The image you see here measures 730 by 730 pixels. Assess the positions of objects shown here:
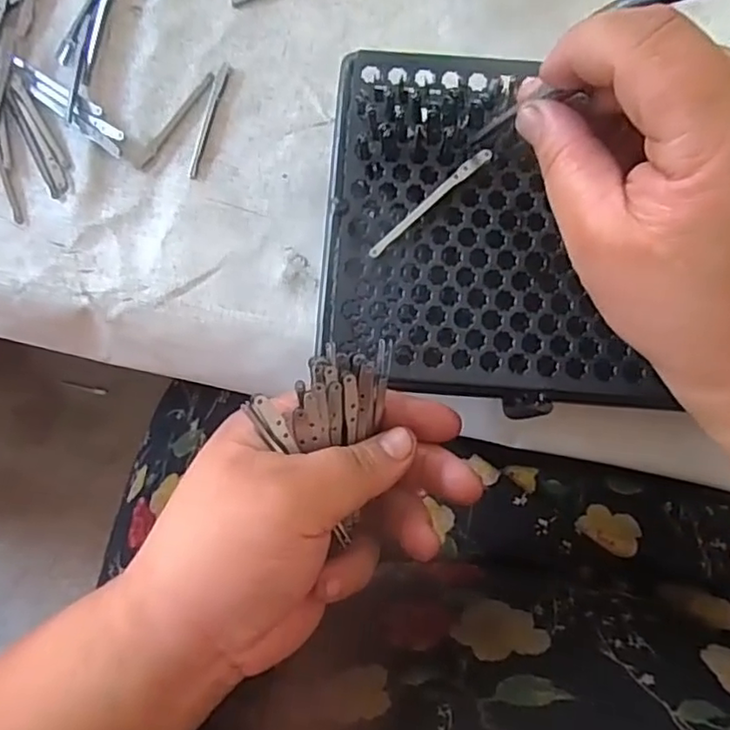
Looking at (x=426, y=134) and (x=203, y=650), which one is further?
(x=426, y=134)

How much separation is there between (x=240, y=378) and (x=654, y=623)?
24.1 centimetres

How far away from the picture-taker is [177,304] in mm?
326

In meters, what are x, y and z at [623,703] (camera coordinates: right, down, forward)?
(0.103, 0.135, 0.245)

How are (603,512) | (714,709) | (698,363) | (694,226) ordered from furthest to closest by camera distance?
(603,512)
(714,709)
(698,363)
(694,226)

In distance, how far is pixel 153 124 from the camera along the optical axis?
0.343 metres

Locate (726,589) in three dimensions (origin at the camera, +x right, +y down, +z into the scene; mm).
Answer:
(195, 121, 329)

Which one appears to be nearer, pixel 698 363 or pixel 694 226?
pixel 694 226

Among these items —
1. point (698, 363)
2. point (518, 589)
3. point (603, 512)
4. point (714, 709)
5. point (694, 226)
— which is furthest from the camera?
point (603, 512)

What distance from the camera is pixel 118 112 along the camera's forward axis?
34.2 cm

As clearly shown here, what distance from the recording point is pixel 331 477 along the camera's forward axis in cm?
21.2

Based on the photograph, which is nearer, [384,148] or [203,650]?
[203,650]

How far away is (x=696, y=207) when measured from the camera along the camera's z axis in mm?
165

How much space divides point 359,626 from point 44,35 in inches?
14.07

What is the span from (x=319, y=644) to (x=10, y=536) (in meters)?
0.746

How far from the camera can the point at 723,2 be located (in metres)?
0.339

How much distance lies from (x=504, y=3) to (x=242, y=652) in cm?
35.5

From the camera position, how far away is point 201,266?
1.086 feet

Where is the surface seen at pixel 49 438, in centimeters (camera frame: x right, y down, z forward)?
(-43.6, 10.2, 84.5)

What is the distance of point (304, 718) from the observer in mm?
246

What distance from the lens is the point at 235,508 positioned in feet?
0.658

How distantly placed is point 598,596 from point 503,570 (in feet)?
0.158
